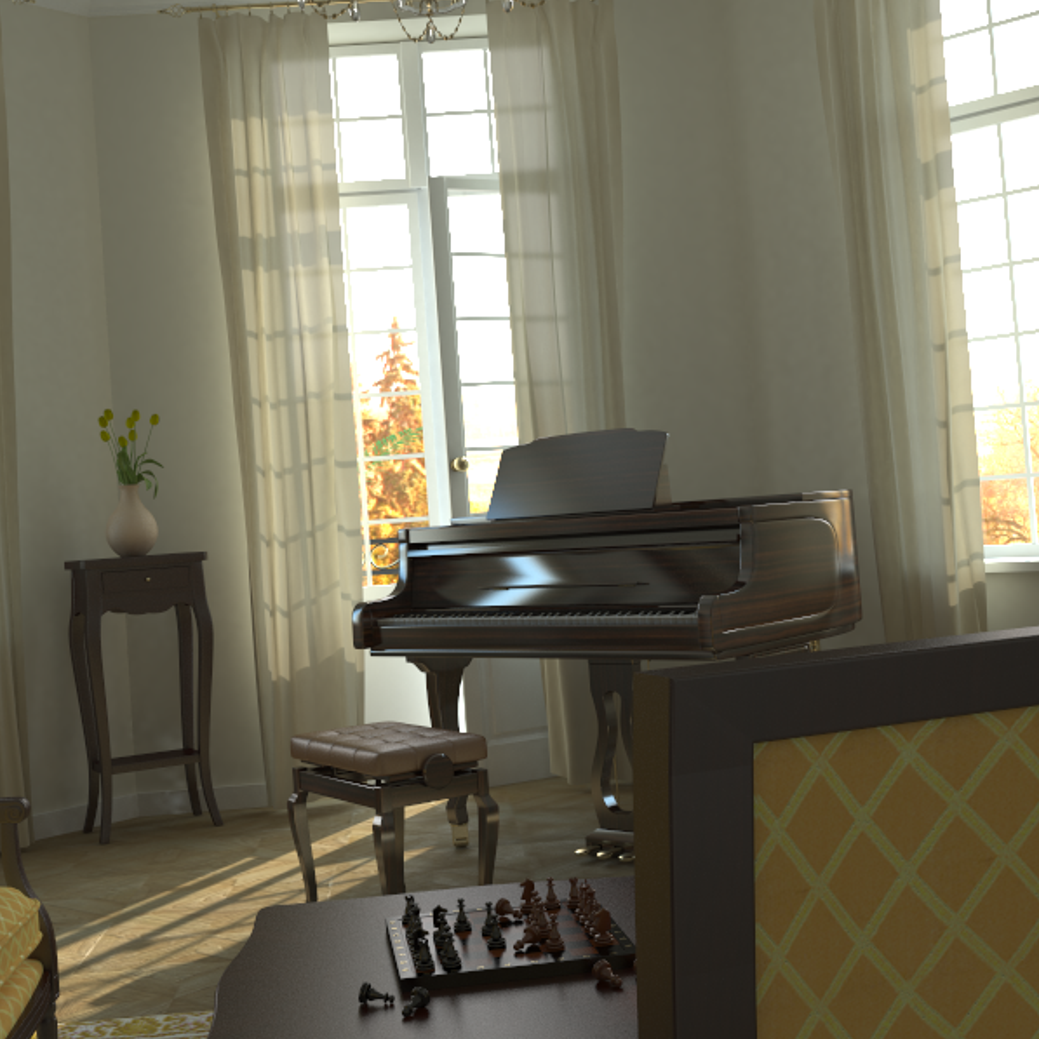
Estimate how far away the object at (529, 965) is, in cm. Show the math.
Opposite edges: (390, 956), (625, 932)
Physical size ≈ 37.6 cm
Size in the image = √((625 - 390)² + (956 - 932)²) = 236 px
Focal length ≈ 1540 px
Depth = focal length · physical size / size in the image = 1540 · 37.6 / 236 = 245.4 cm
